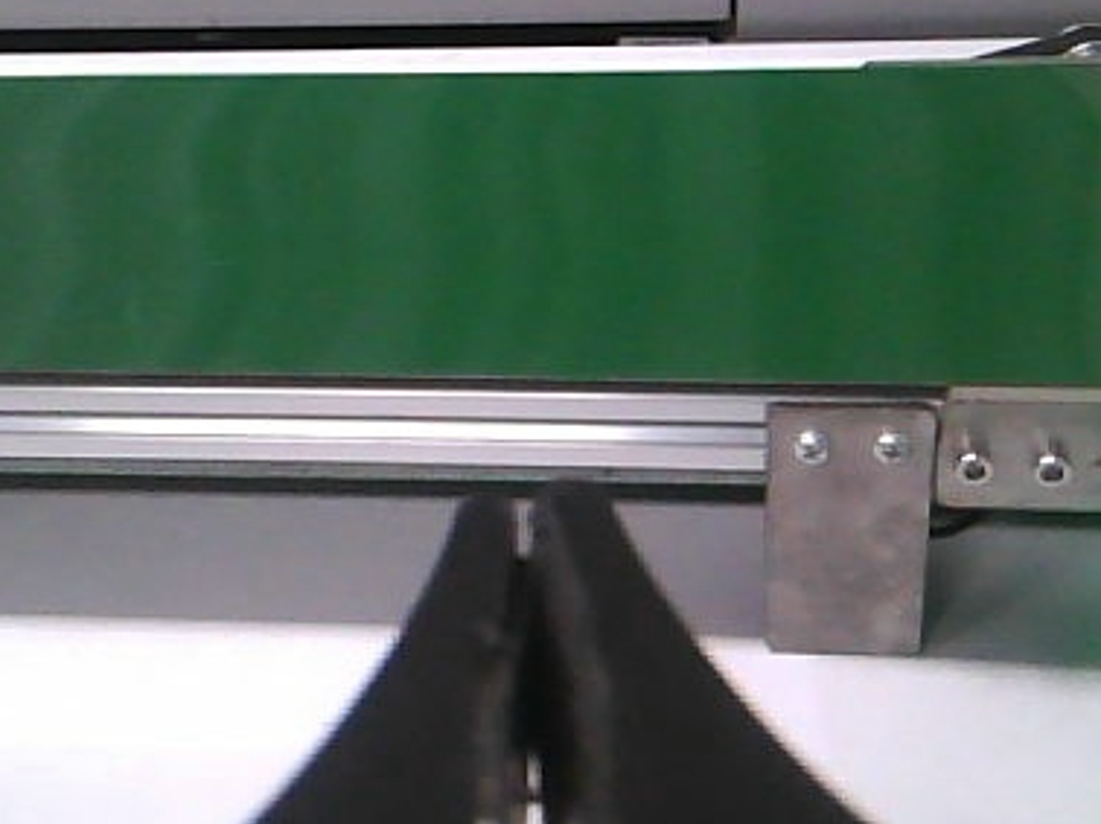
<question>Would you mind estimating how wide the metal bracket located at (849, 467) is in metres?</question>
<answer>0.033</answer>
